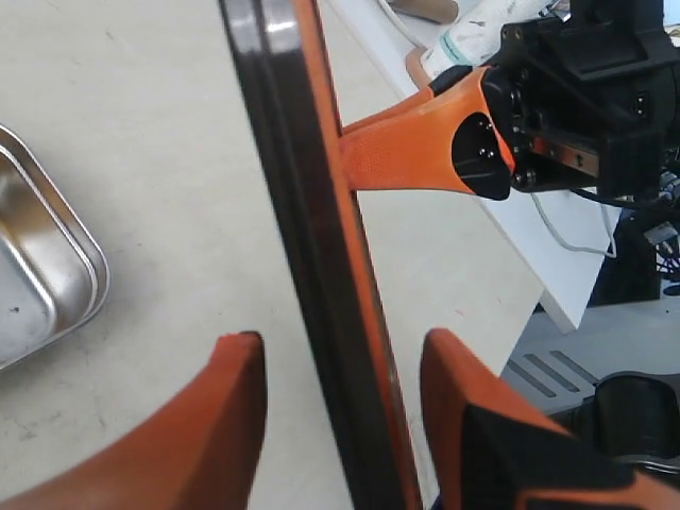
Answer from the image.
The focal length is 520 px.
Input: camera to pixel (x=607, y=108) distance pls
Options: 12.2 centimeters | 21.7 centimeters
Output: 21.7 centimeters
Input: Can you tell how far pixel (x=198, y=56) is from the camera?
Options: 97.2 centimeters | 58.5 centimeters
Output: 58.5 centimeters
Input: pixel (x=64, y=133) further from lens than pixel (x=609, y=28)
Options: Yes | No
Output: Yes
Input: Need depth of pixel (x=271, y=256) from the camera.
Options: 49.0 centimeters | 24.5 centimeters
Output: 49.0 centimeters
